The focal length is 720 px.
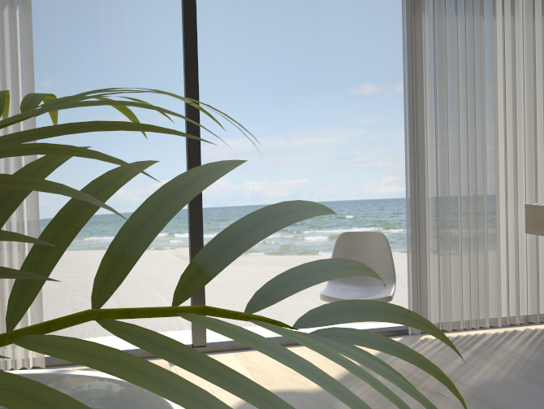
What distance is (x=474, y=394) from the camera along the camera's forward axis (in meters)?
3.32

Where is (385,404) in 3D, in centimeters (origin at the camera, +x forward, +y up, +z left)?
(321, -87, -49)

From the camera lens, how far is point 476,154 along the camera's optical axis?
4327 millimetres

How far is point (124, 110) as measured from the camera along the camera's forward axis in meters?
0.65

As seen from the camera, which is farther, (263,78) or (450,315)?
(263,78)

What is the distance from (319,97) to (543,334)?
414 inches

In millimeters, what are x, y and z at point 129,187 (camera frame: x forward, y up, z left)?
(14038, 337, 2807)

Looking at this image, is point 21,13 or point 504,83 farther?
point 504,83

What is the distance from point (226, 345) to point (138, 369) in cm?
390

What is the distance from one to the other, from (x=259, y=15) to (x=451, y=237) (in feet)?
35.3

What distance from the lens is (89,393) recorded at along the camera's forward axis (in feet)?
10.4

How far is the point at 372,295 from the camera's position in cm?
370

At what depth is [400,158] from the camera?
47.7 feet

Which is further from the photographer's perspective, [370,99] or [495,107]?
[370,99]

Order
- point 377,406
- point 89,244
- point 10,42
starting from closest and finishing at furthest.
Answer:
point 377,406 < point 10,42 < point 89,244

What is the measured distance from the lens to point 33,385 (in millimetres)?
269

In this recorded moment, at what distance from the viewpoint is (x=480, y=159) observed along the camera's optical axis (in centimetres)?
438

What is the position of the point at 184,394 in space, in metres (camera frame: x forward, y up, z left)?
(0.27, -0.07, 0.03)

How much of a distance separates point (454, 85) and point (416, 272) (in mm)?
1127

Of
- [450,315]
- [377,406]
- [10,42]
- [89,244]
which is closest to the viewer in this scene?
[377,406]

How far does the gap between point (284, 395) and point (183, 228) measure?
11149 mm

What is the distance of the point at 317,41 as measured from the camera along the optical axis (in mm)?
14392

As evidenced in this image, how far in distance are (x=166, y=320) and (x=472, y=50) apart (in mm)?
11082
